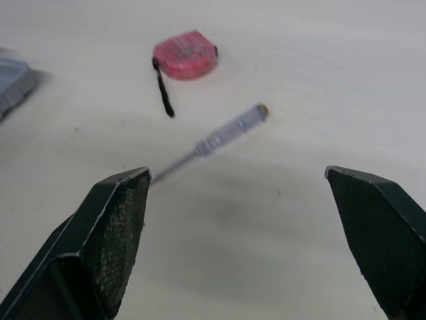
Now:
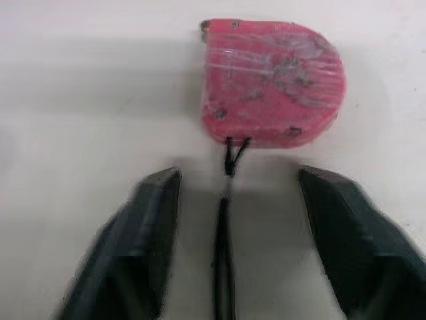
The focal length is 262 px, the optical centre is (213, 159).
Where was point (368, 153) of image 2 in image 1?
[210, 104]
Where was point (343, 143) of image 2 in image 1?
[200, 99]
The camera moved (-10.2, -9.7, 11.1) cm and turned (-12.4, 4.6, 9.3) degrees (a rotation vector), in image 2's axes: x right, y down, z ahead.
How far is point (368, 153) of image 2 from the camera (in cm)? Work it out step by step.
Same point in image 1: (210, 104)
Lens distortion: small
With the camera's turn undone = (210, 104) rotated by (12.4, -4.6, -9.3) degrees = (173, 44)
Shift in x = 173 - 368 = -195 px
Pixels from centre = 173 - 213 = -40 px
Depth = (focal length · move right - pixels from centre · move ahead) / shift = (262 · (-10.2) - (-40) · 11.1) / (-195) = (-2672.4 - (-444)) / (-195) = -2228.4 / (-195) = 11.4 cm
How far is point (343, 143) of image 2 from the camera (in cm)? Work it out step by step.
Same point in image 1: (200, 99)
Lens distortion: small
With the camera's turn undone = (200, 99) rotated by (12.4, -4.6, -9.3) degrees = (162, 40)
Shift in x = 162 - 343 = -181 px
Pixels from centre = 162 - 213 = -51 px
Depth = (focal length · move right - pixels from centre · move ahead) / shift = (262 · (-10.2) - (-51) · 11.1) / (-181) = (-2672.4 - (-566.1)) / (-181) = -2106.3 / (-181) = 11.6 cm
